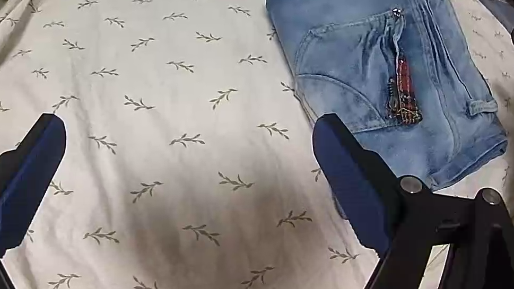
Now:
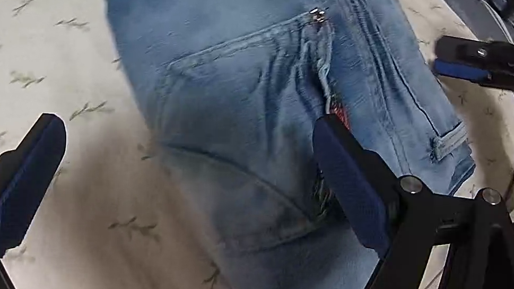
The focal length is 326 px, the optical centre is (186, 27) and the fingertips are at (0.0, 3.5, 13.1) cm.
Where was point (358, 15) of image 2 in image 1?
[424, 17]
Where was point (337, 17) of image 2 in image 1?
[409, 16]
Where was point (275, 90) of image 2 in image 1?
[368, 47]
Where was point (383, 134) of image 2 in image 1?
[433, 88]
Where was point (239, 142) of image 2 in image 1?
[346, 71]
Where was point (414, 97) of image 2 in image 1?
[457, 74]
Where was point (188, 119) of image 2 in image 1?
[319, 58]
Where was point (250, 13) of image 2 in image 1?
[357, 8]
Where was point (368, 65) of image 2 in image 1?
[427, 47]
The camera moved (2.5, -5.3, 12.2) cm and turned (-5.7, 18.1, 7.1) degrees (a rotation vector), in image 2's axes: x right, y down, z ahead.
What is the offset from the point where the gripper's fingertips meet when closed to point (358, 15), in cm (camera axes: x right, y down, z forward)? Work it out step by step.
Same point in image 1: (424, 17)
Lens distortion: too large to triangulate
Estimated depth ~ 19.4 cm
Right of the camera ~ 11.4 cm
Down from the camera ~ -0.8 cm
From the fingertips = (right, down, depth) - fingertips = (11.4, -0.8, 19.4) - (0.0, 3.5, 13.1) = (11.4, -4.3, 6.3) cm
If I closed now, would that point be between the fingertips? no
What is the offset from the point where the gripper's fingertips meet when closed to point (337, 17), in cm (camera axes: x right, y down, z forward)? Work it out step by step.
Same point in image 1: (409, 16)
Lens distortion: too large to triangulate
Estimated depth ~ 18.7 cm
Right of the camera ~ 9.4 cm
Down from the camera ~ -0.6 cm
From the fingertips = (right, down, depth) - fingertips = (9.4, -0.6, 18.7) - (0.0, 3.5, 13.1) = (9.4, -4.1, 5.6) cm
If I closed now, would that point be between the fingertips? no
